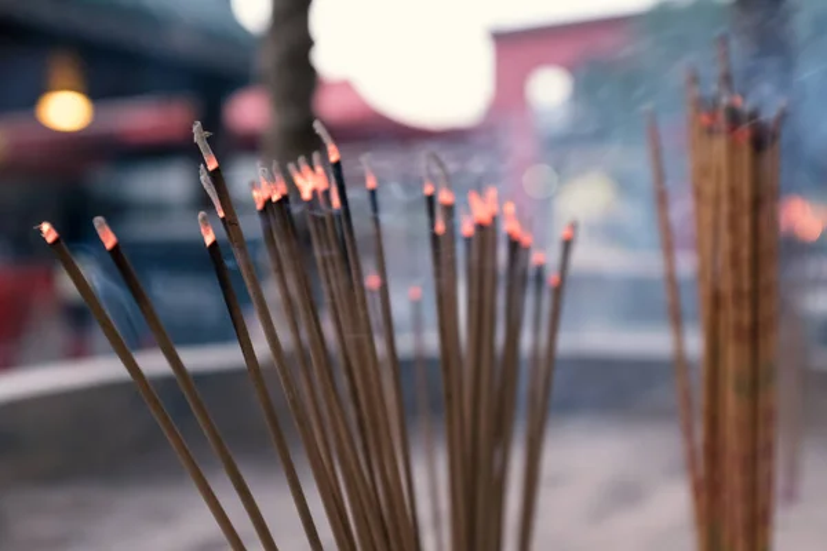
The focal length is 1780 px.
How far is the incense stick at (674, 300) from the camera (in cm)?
56.5
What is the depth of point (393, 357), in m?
0.451
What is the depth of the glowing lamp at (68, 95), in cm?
315.3
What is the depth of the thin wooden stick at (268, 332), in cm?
41.3
